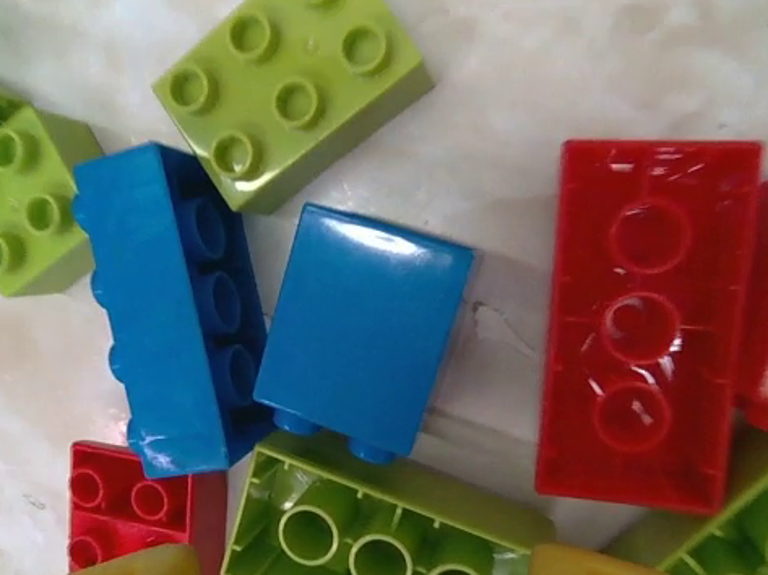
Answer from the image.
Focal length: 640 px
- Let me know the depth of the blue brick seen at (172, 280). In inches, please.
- 4.9 in
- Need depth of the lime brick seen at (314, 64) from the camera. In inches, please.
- 4.8 in
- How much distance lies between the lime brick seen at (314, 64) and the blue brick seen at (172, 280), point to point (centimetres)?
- 5.0 cm
